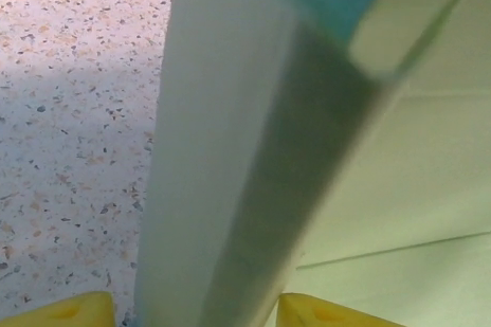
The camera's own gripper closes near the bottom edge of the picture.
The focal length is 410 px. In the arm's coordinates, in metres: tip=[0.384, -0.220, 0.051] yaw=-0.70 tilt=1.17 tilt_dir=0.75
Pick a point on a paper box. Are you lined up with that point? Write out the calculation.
Paper box: pixel (211, 175)
Where the gripper would land if lowered straight down: (194, 314)
Gap right in the picture ≈ -0.009 m, after correcting for the viewing angle (in raw pixels, the point is right of the landing spot)
Gap up in the picture ≈ 0.006 m
Picture right, in the arm's axes = (cos(yaw), sin(yaw)) = (cos(-0.70), sin(-0.70)) = (0.765, -0.644)
Picture up, in the arm's axes = (-sin(yaw), cos(yaw)) = (0.644, 0.765)
Move = gap right × picture right + gap up × picture up = -0.009 × (0.765, -0.644) + 0.006 × (0.644, 0.765) = (-0.003, 0.010) m
Target = tip + move = (0.384, -0.220) + (-0.003, 0.010) = (0.381, -0.210) m
Length of the move = √((-0.003)² + 0.010²) = 0.010 m
Lined up (within 0.02 m)? 0.010 < 0.02, so yes
